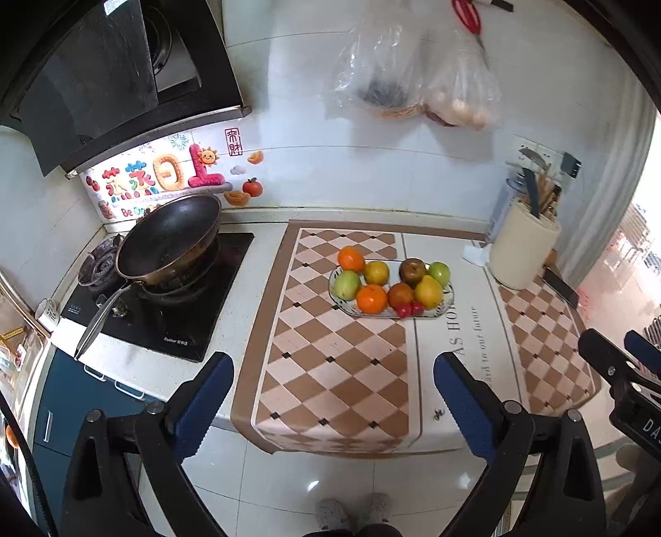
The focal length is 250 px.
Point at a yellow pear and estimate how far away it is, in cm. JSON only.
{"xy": [429, 291], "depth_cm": 47.8}
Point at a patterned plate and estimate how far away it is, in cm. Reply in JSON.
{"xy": [445, 305], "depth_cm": 50.5}
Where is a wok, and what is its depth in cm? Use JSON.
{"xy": [169, 242], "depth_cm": 59.6}
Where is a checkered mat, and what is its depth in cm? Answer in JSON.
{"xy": [330, 371], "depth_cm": 44.0}
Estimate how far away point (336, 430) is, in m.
0.366
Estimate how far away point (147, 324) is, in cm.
49.7
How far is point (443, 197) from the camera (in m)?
0.643
